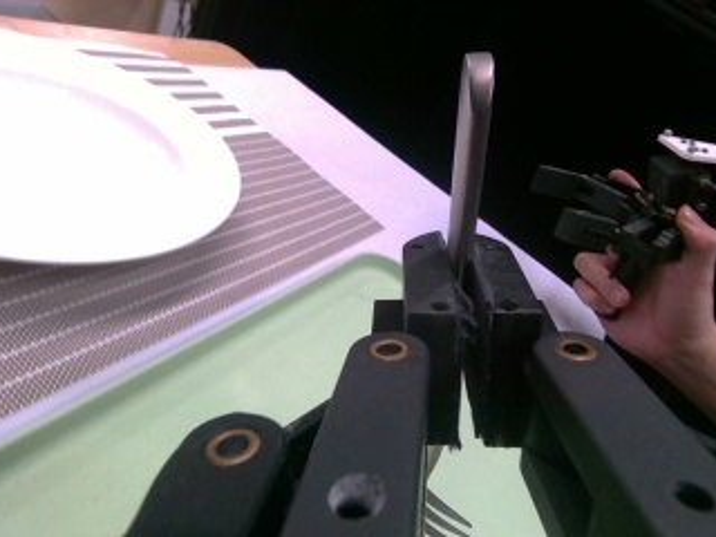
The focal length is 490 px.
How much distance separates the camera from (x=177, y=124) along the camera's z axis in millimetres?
353

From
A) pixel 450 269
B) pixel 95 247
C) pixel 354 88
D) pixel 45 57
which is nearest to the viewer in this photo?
pixel 450 269

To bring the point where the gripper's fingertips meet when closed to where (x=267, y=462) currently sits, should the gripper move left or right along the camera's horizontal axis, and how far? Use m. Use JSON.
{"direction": "left", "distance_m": 0.031}

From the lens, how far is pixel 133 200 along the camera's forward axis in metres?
0.307

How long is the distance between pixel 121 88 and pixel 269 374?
0.775 ft

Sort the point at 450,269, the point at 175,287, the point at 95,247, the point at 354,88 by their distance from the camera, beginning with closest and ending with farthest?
the point at 450,269 < the point at 95,247 < the point at 175,287 < the point at 354,88

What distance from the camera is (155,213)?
29.1cm

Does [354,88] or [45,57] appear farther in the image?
[354,88]

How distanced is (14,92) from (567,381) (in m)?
0.372

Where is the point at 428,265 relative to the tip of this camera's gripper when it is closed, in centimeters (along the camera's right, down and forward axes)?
(-0.6, -0.3, -1.2)

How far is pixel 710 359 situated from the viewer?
1.225 ft

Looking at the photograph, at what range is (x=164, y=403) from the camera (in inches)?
8.77

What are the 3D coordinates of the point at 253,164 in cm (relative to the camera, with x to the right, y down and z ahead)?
(-8.7, -8.9, 42.4)

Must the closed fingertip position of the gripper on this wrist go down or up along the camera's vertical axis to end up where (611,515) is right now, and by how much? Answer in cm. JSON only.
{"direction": "down", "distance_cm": 2.5}

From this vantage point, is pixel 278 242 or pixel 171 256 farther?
pixel 278 242

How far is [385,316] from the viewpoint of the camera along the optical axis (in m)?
0.095

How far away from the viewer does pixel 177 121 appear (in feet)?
1.160

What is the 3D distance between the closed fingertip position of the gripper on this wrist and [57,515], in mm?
162

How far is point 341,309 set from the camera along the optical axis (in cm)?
32.6

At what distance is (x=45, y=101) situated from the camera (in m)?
0.330

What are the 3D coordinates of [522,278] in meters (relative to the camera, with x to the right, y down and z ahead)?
(0.031, 0.002, 0.088)

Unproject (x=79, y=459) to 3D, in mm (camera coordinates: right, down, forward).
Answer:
(-104, 72, 192)

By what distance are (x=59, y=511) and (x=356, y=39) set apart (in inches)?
48.44

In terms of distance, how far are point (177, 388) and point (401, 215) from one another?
29.9cm

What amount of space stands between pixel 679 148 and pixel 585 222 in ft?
0.289

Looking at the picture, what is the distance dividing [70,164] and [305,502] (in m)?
0.321

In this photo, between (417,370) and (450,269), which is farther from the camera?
(450,269)
